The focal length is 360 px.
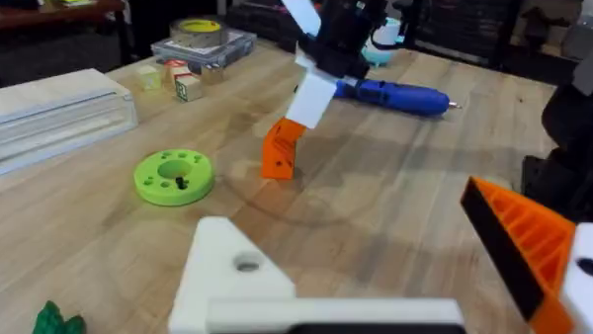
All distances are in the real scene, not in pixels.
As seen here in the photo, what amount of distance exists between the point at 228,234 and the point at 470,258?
0.32 meters

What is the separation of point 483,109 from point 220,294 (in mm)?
690

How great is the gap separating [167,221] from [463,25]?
164.8 cm

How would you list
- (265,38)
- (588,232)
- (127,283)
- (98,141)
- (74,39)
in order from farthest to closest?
(74,39) → (265,38) → (98,141) → (127,283) → (588,232)

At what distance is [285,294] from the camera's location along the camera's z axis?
0.12m

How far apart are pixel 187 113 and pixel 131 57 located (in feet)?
7.85

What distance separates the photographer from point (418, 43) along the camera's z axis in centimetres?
173.3

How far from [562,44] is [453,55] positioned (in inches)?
18.03

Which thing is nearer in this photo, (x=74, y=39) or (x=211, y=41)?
(x=211, y=41)

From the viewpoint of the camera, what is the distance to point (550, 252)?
149 mm

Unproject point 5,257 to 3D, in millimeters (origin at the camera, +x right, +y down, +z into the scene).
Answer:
(-265, 82, 325)

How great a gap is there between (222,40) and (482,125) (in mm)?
510

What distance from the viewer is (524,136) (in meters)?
0.60

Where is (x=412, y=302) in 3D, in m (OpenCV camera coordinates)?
(0.034, 0.040, 0.104)

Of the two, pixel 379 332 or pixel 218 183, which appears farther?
pixel 218 183

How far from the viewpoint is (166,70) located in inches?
25.47

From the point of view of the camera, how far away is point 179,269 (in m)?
0.33

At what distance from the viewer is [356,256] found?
0.36m

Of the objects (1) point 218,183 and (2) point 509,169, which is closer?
(1) point 218,183

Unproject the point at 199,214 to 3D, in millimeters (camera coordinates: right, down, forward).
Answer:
(-106, 52, 389)

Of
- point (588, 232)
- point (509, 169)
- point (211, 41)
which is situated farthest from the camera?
point (211, 41)

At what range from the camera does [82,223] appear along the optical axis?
0.36 m

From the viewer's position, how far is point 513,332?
0.31 meters
